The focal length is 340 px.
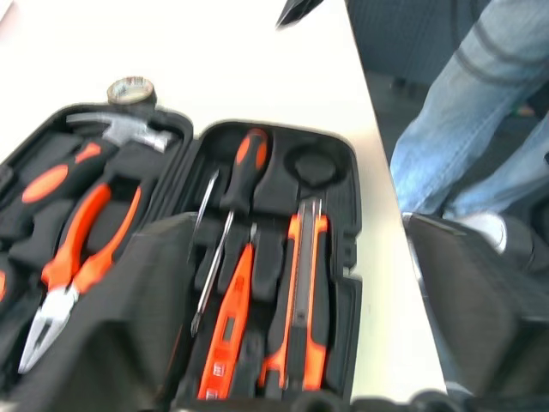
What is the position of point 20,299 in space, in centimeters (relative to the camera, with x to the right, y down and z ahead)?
(-16.3, 5.9, 21.4)

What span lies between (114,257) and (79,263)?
0.084 feet

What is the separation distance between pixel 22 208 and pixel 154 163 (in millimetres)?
101

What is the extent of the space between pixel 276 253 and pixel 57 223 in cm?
16.2

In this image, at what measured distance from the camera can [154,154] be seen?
294 mm

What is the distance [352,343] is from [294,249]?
7.4 cm

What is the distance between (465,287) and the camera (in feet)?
0.241

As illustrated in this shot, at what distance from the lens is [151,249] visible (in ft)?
0.243

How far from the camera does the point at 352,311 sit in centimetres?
21.4

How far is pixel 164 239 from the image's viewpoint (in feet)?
0.259

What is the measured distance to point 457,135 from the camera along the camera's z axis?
2.553 ft

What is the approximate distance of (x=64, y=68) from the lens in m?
0.401

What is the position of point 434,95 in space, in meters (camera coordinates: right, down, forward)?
(0.366, -0.257, 0.774)

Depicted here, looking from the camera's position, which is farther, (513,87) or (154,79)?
(513,87)

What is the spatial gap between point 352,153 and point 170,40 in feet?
1.024

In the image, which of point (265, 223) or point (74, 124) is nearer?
point (265, 223)

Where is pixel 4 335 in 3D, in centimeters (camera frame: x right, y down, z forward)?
(-16.2, 7.7, 20.1)

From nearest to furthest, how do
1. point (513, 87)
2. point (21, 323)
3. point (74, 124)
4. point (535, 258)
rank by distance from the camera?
point (21, 323)
point (74, 124)
point (535, 258)
point (513, 87)

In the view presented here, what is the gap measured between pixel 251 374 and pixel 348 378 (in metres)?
0.055

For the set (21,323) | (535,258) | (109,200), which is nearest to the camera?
(21,323)

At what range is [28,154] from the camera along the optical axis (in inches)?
11.22

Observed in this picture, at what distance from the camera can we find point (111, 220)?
25.5cm

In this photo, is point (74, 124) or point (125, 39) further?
point (125, 39)
